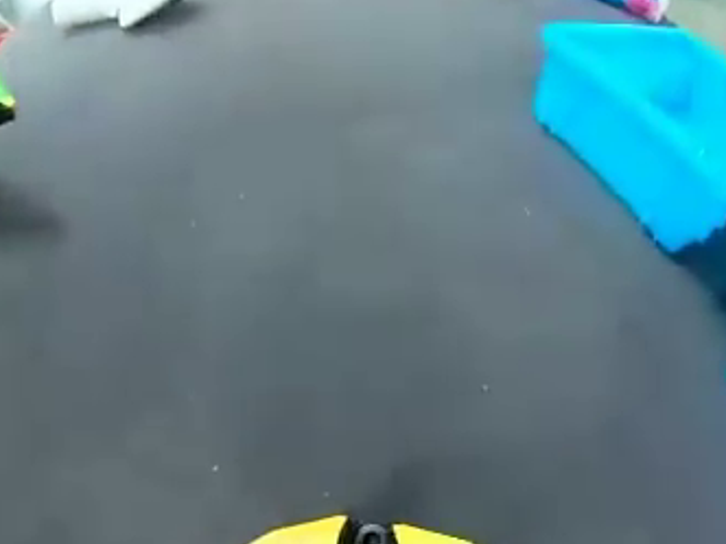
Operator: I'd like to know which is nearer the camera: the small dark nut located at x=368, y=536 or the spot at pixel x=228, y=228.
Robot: small dark nut located at x=368, y=536
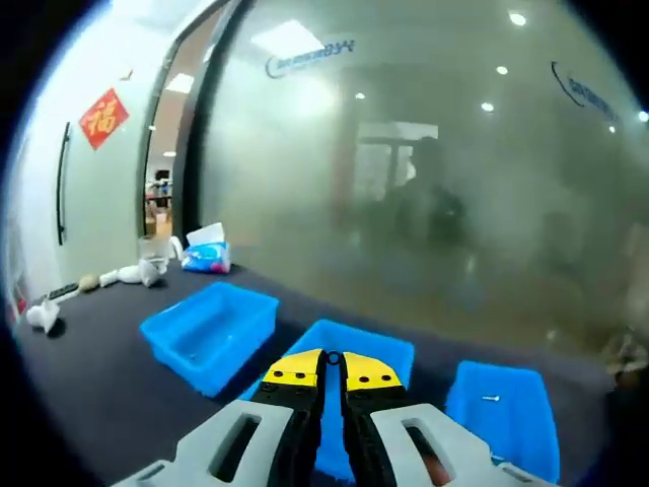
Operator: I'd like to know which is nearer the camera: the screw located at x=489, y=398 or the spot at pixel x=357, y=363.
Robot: spot at pixel x=357, y=363
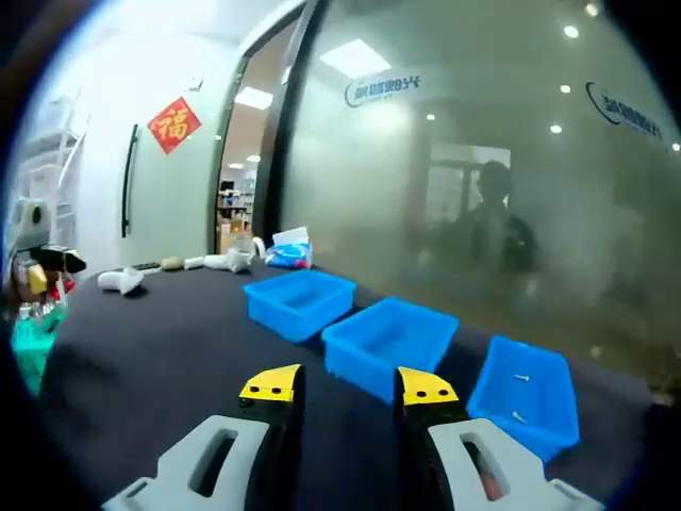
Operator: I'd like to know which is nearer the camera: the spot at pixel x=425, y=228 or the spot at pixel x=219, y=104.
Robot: spot at pixel x=425, y=228
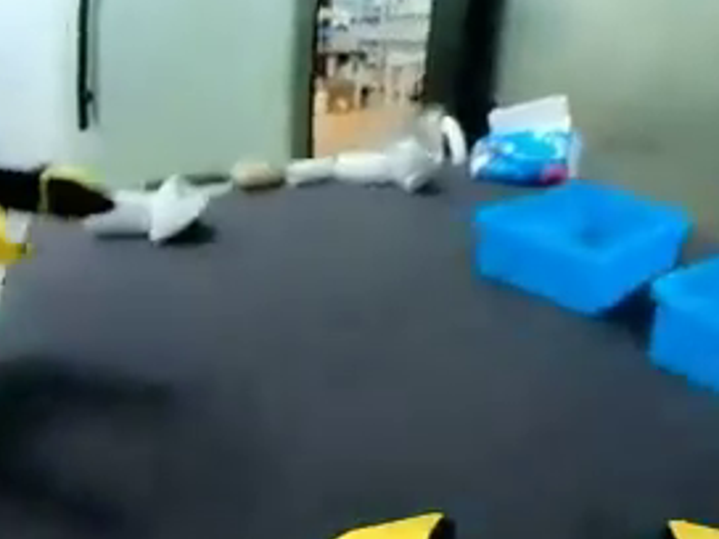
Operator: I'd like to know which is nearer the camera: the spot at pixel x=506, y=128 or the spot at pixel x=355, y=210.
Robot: spot at pixel x=355, y=210
